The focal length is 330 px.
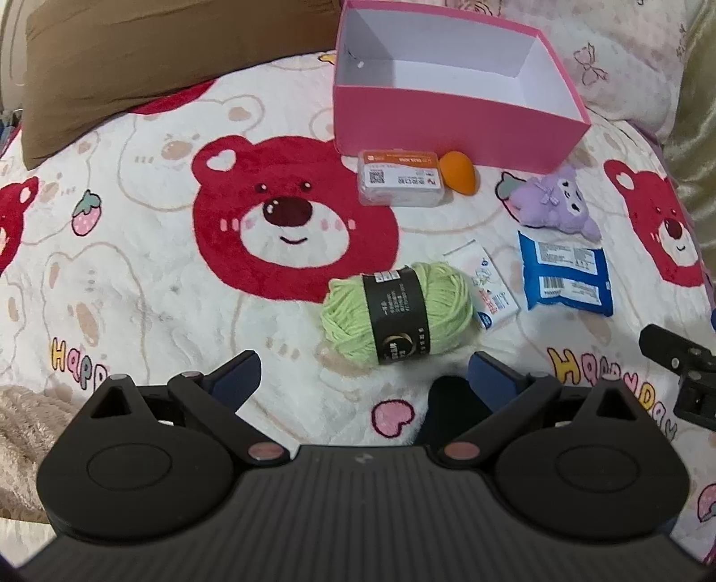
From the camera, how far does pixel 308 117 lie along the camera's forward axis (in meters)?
0.388

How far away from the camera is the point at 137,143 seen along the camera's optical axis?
0.377 meters

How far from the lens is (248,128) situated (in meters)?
0.380

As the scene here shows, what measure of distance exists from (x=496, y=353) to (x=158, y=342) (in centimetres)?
32.6

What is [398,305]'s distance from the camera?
24.3cm

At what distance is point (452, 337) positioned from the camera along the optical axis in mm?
251

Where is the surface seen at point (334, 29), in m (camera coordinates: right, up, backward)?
(-0.039, 0.369, -0.401)

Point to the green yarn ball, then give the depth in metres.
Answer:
[396,314], 0.242 metres

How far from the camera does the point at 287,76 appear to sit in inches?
16.12

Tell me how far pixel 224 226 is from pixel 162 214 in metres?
0.091

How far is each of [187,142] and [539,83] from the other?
494mm

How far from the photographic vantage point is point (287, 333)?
29.4 centimetres

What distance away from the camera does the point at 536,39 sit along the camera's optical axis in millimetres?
342

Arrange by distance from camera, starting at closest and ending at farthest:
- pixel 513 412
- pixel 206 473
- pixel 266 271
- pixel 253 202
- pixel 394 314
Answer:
pixel 206 473, pixel 513 412, pixel 394 314, pixel 266 271, pixel 253 202

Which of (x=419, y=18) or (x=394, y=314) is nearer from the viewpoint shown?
(x=394, y=314)

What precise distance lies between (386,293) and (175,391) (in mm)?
183

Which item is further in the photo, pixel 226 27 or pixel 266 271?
pixel 226 27

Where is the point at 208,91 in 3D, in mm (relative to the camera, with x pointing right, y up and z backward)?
(-226, 273, -402)
